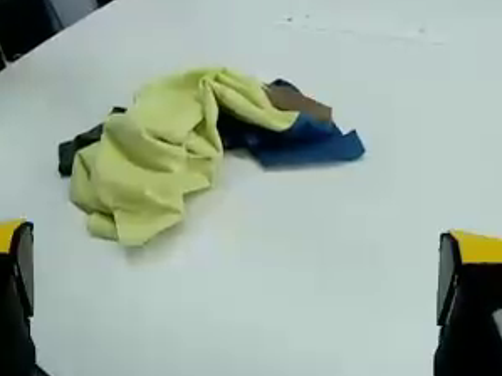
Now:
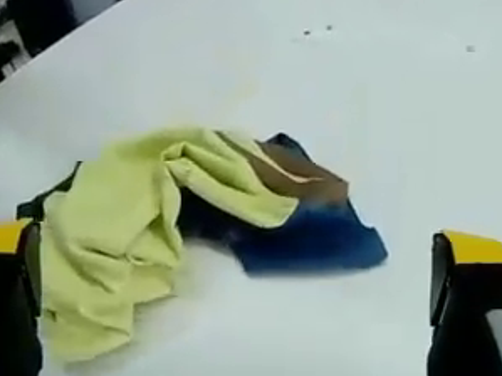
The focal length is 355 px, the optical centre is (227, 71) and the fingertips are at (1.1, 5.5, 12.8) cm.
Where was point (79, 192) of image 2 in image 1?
[141, 105]
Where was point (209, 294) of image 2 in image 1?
[235, 186]
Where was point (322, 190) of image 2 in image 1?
[314, 108]
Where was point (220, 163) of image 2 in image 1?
[242, 87]
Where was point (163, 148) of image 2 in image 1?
[200, 77]
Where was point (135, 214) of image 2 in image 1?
[187, 115]
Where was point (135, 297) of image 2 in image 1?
[184, 186]
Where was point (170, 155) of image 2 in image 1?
[206, 80]
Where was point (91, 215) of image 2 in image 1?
[157, 115]
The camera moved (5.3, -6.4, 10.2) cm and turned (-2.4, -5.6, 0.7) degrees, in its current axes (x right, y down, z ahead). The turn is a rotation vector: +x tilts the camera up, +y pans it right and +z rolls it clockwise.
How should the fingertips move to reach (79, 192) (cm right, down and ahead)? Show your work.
In image 1: (141, 105)
Lens distortion: too large to triangulate
Depth by eye ≈ 20.8 cm
Right of the camera ≈ -9.7 cm
Down from the camera ≈ 7.9 cm
From the fingertips = (right, down, depth) - fingertips = (-9.7, 7.9, 20.8) - (1.1, 5.5, 12.8) = (-10.8, 2.4, 8.0) cm
If I closed now, would that point be between the fingertips? no
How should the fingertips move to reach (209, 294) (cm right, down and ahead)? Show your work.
In image 1: (235, 186)
Lens distortion: too large to triangulate
Depth by eye ≈ 20.8 cm
Right of the camera ≈ -1.3 cm
Down from the camera ≈ 15.3 cm
From the fingertips = (right, down, depth) - fingertips = (-1.3, 15.3, 20.8) - (1.1, 5.5, 12.8) = (-2.4, 9.8, 8.0) cm
If I closed now, would that point be between the fingertips? no
